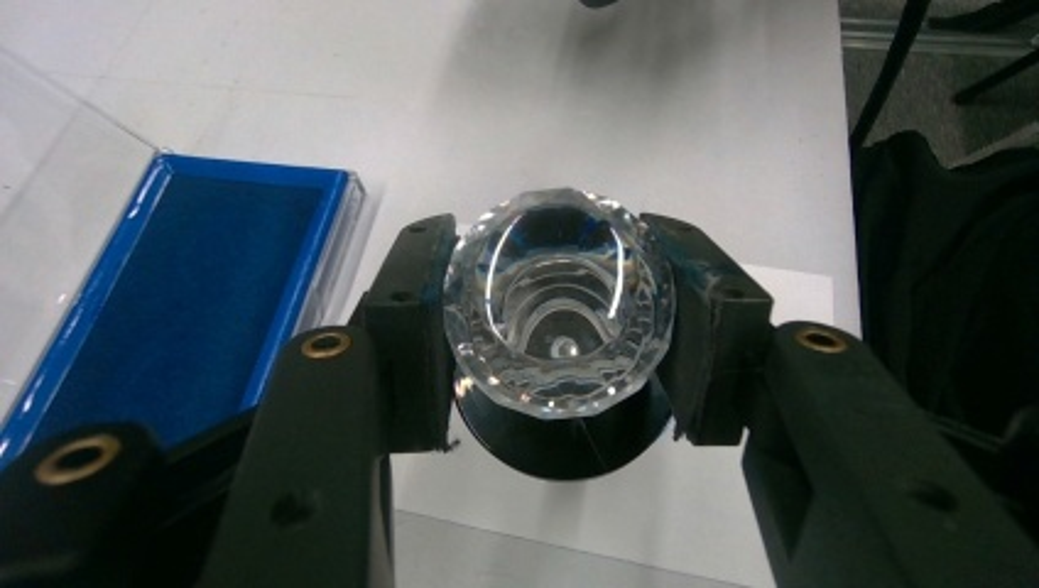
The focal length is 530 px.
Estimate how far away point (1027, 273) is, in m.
0.216
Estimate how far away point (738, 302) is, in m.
0.080
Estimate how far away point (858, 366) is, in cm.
7.1
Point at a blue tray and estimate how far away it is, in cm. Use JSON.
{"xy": [211, 278], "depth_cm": 18.9}
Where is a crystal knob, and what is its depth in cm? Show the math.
Position in the image: (557, 282)
Edge pixels: (558, 189), (558, 417)
Apparent size = 417 - 189 = 228 px
Real size ≈ 4.3 cm
Distance = focal length * real size / apparent size = 530 * 4.3 / 228 = 10.0 cm
